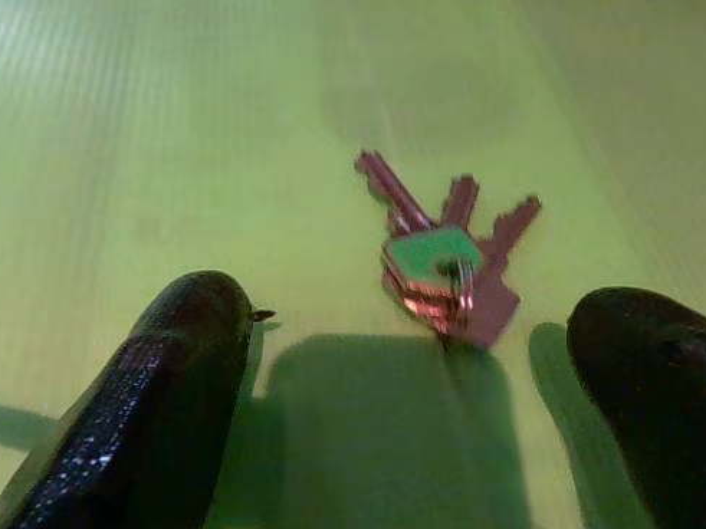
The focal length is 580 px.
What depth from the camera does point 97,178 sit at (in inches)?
5.41

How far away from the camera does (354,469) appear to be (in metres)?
0.103

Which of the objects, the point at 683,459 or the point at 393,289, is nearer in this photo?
the point at 683,459

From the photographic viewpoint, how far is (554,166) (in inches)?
6.11

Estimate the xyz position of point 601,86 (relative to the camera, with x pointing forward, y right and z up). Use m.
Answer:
(0.181, 0.079, 0.056)

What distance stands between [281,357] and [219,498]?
0.091 feet

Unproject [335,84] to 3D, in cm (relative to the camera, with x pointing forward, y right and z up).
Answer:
(16.7, -0.5, 5.2)

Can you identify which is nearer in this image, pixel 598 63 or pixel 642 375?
pixel 642 375

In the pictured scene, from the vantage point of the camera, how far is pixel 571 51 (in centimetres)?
19.2

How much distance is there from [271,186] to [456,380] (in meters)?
0.064

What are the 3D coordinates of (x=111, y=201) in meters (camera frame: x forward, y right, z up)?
(0.134, -0.055, 0.014)

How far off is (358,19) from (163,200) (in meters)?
0.096

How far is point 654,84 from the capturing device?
185 millimetres

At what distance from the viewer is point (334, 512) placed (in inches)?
3.86

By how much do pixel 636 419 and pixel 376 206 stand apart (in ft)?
0.251

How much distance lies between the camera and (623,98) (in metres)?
0.178

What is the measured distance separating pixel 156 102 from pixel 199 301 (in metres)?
0.088

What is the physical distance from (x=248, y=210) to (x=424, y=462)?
68 mm

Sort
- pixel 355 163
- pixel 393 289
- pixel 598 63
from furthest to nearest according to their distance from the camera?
pixel 598 63 → pixel 355 163 → pixel 393 289

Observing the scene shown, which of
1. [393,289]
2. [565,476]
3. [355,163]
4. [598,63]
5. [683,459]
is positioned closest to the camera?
[683,459]

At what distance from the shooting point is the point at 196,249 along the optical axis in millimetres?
128

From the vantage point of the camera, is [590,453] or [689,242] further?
[689,242]

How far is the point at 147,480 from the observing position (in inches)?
2.43
